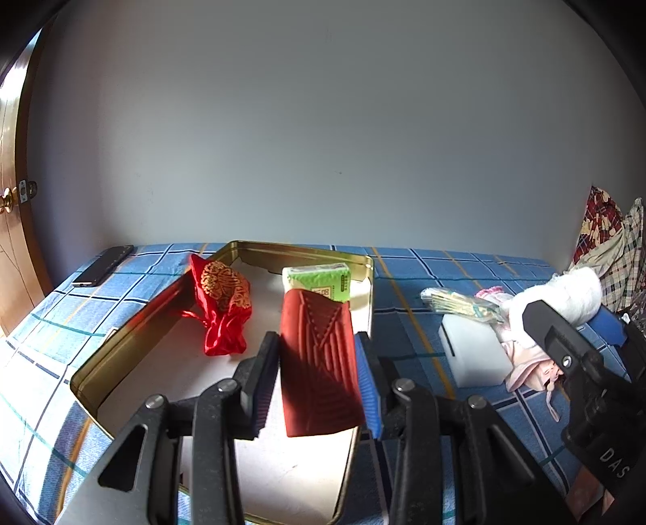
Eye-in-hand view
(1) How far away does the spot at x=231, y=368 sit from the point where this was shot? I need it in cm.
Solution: 19.2 cm
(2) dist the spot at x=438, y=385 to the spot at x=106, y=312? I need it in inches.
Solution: 15.6 in
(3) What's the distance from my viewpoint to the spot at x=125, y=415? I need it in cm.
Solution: 12.5 cm
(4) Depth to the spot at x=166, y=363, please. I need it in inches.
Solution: 7.2 in
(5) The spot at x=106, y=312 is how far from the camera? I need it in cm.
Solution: 24.0 cm
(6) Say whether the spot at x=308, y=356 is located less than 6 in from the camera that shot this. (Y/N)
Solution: Y
